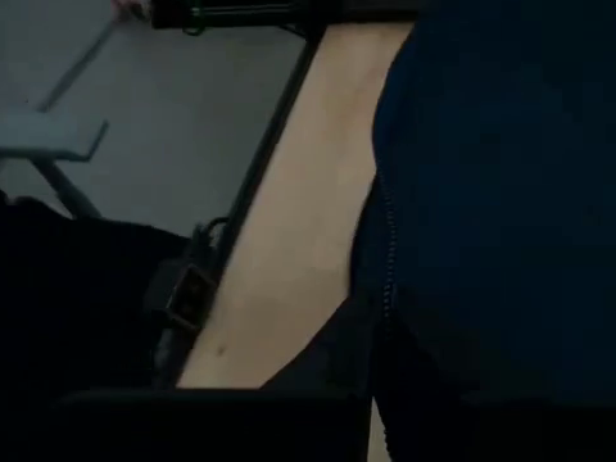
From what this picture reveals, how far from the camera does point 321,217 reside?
1.285 feet

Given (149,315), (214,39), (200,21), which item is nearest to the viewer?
(149,315)

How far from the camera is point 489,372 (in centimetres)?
6.0

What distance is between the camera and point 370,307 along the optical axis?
89mm

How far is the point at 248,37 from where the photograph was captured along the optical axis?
82.48 inches

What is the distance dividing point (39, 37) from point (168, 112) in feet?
4.326

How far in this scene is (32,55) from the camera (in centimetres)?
247.1

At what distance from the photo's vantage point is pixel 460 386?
0.187ft

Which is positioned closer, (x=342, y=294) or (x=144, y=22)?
(x=342, y=294)

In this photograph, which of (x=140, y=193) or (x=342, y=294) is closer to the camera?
(x=342, y=294)

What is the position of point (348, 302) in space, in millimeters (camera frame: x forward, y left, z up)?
(92, -9, -16)

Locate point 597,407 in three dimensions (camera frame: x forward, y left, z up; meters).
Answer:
(0.032, -0.024, -0.015)

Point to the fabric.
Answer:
[567,193]

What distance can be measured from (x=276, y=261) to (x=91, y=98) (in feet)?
6.971

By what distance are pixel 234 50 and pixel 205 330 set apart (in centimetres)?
197.3

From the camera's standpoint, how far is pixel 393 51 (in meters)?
0.499

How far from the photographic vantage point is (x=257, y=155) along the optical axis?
0.455 m

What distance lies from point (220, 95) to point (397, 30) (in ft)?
4.918
